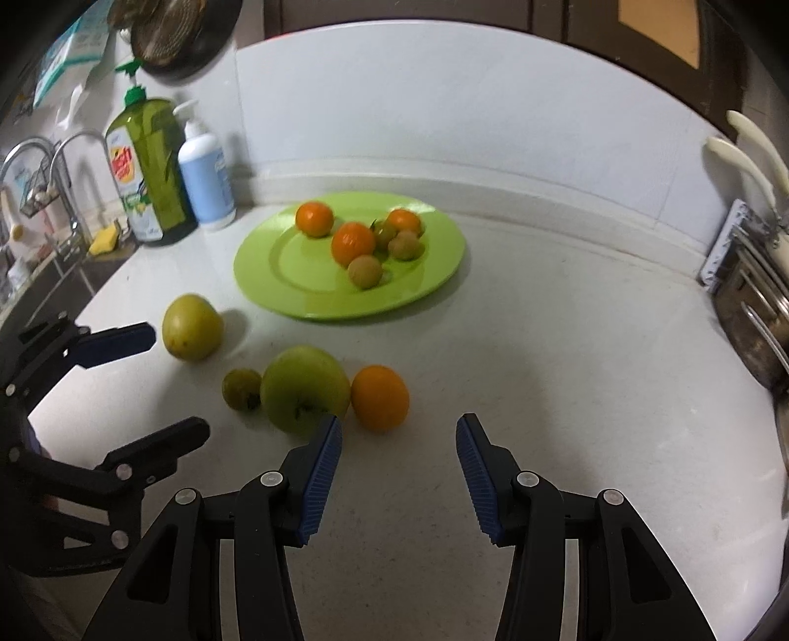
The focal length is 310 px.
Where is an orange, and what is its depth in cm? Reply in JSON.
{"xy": [379, 392], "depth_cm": 15.7}
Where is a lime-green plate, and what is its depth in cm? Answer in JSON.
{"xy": [286, 272], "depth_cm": 26.0}
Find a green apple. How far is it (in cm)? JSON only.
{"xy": [302, 386], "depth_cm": 14.0}
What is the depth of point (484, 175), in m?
0.32
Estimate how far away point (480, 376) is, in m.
0.20
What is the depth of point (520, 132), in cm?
26.8
